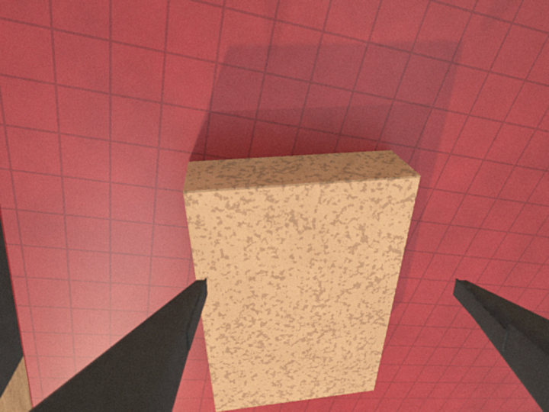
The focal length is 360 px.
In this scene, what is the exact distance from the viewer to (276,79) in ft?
0.620

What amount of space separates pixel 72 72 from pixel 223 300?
14.2 centimetres

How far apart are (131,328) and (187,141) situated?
0.151 metres

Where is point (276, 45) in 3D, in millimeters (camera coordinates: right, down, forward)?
(1, -81, 181)

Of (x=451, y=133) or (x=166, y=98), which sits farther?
(x=451, y=133)

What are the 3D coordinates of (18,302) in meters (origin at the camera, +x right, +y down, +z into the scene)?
(-0.169, 0.064, 0.237)

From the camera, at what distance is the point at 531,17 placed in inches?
7.53

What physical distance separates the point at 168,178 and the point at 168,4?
8.9 cm

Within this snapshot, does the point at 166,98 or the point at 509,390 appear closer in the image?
the point at 166,98

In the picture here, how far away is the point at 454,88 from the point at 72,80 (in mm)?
204

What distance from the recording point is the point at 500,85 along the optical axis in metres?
0.208

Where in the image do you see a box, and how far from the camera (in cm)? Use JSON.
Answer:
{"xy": [297, 270], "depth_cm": 20.6}

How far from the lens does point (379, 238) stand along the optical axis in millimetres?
202

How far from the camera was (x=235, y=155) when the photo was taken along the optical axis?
0.678 ft

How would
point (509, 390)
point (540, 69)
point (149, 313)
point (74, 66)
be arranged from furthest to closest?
point (509, 390), point (149, 313), point (540, 69), point (74, 66)

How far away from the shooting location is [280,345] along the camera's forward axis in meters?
0.236

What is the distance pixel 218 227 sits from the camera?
184 millimetres

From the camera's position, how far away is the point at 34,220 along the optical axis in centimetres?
21.0
